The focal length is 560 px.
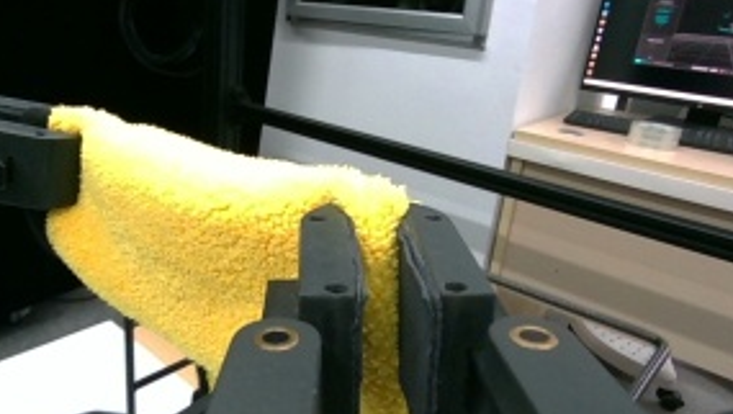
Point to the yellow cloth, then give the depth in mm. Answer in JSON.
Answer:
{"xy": [214, 240], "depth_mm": 125}

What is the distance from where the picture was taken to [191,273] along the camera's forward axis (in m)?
0.133

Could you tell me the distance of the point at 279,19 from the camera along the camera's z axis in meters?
1.690

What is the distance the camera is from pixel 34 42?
47.58 inches

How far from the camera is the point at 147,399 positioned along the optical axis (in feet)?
1.709

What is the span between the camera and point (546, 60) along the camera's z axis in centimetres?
139.5

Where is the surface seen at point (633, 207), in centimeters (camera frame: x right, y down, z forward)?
(43.1, 0.0, 94.3)

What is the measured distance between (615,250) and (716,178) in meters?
0.254

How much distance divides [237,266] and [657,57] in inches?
65.08

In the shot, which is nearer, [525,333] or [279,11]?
[525,333]

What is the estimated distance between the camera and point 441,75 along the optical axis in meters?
1.422

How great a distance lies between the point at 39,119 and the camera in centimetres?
16.7

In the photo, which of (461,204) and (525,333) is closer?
(525,333)

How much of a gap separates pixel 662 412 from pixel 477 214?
0.751 metres

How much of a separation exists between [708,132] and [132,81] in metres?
1.452

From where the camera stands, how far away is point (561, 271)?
1391 millimetres

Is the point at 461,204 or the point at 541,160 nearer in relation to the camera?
the point at 541,160

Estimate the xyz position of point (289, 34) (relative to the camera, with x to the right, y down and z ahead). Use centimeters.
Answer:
(-23.6, -52.2, 168.4)
